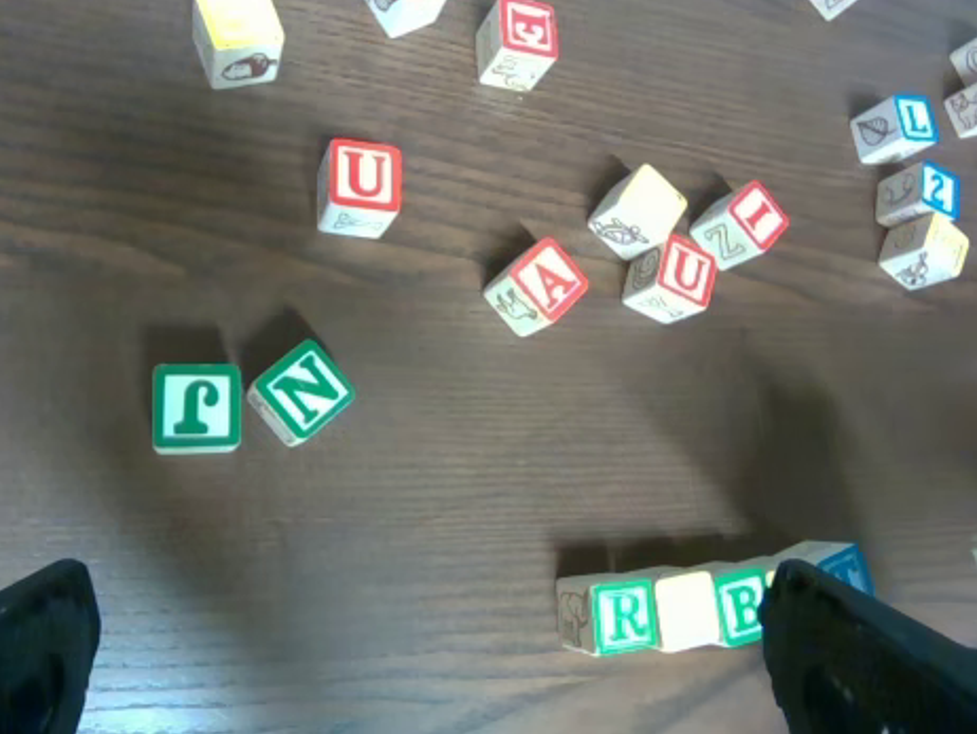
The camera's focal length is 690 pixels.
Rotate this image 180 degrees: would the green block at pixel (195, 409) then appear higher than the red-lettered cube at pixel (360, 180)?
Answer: Yes
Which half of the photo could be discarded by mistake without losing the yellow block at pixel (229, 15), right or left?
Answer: Right
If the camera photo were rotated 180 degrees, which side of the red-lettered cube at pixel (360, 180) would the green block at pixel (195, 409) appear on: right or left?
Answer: Right
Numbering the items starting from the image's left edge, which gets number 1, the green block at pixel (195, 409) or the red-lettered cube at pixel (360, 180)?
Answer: The green block
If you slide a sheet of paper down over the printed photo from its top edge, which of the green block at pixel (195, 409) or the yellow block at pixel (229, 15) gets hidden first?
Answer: The yellow block
